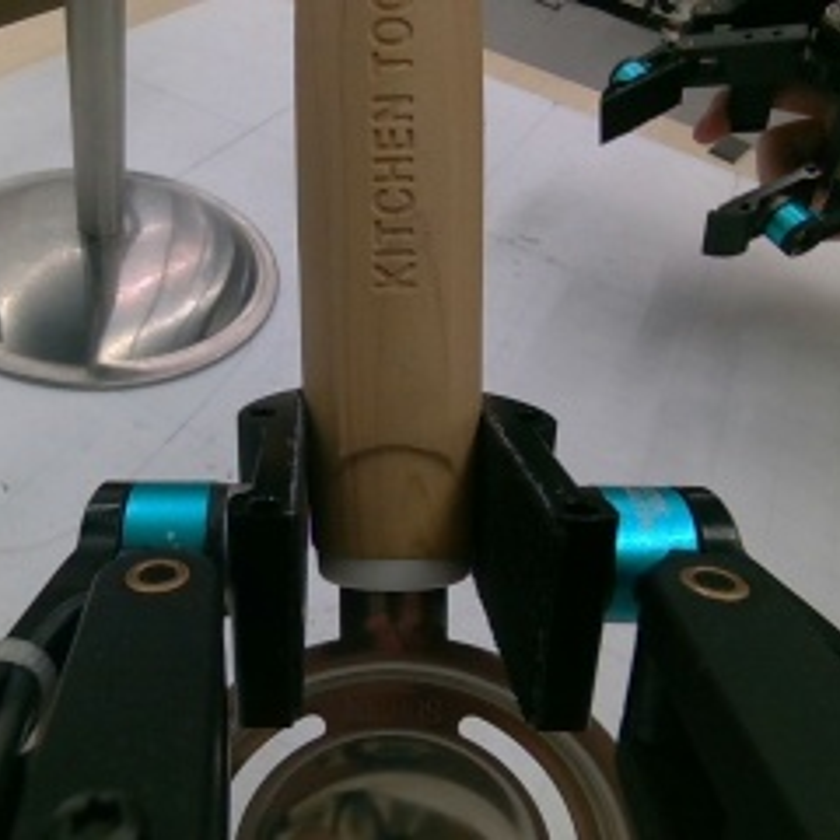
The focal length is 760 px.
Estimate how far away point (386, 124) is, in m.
0.087
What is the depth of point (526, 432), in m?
0.087
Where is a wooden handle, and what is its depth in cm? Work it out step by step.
Location: (390, 120)
Edge pixels: (302, 295), (477, 295)
Size in the image = 477 − 302 = 175 px
True size ≈ 2.0 cm
Depth = focal length × true size / size in the image = 760 × 2.0 / 175 = 8.7 cm
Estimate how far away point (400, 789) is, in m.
0.078
